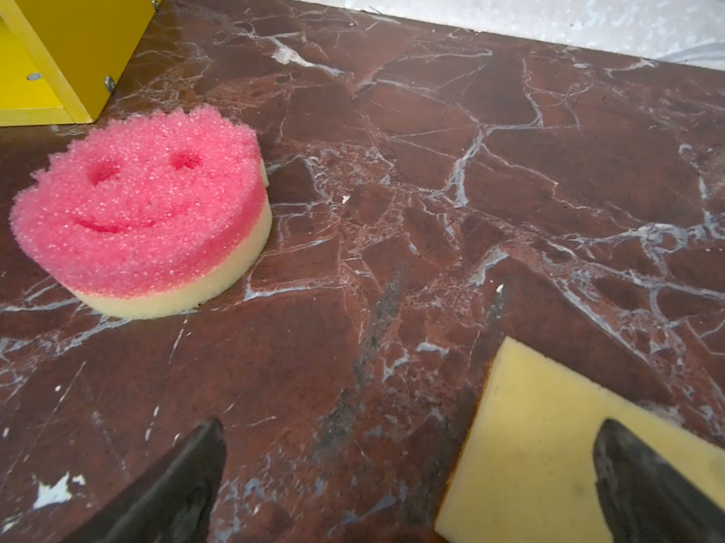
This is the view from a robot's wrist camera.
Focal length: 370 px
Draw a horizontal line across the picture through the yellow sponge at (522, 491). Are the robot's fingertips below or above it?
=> above
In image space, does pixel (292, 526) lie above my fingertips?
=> no
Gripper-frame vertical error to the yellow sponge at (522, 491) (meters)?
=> 0.047 m down
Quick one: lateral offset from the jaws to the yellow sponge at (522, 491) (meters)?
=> 0.042 m right
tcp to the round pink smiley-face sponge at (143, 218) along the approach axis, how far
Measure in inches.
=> 3.4 in
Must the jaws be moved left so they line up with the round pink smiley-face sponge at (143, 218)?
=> yes
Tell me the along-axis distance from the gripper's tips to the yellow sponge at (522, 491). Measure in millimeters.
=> 13 mm
